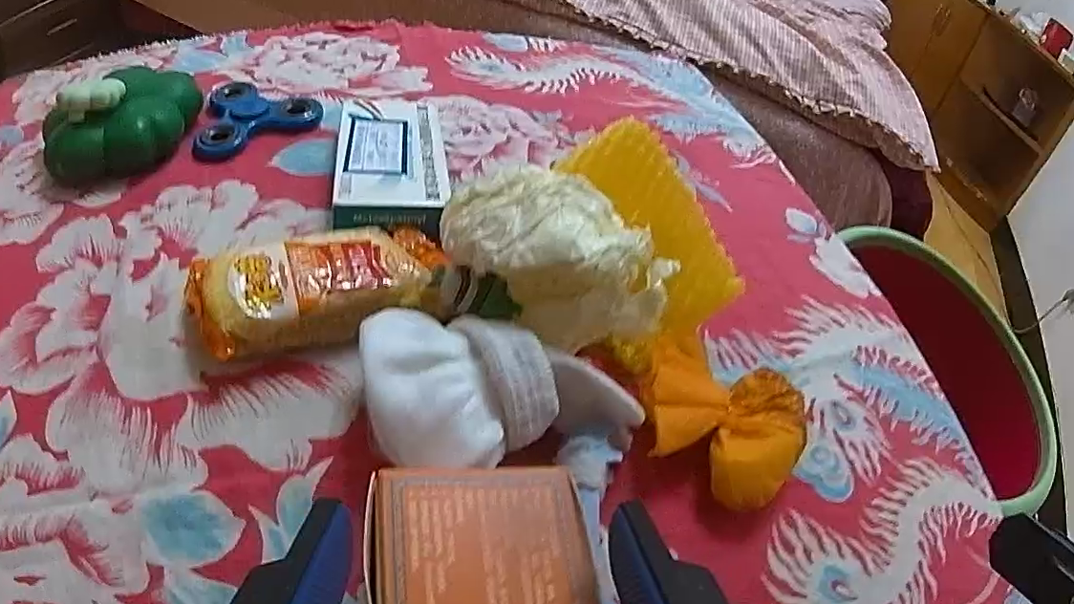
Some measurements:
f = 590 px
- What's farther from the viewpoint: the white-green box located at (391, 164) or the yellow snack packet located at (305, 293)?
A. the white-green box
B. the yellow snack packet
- A. the white-green box
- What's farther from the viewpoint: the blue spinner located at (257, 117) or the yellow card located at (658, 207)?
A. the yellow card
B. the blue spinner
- B. the blue spinner
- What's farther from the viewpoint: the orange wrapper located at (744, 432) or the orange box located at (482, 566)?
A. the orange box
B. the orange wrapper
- B. the orange wrapper
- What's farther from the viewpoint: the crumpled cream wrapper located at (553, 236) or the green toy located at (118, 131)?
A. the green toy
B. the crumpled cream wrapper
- A. the green toy
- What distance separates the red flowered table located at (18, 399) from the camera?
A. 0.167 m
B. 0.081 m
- A. 0.167 m
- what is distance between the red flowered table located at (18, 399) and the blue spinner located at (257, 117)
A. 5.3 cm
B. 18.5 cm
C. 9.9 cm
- B. 18.5 cm
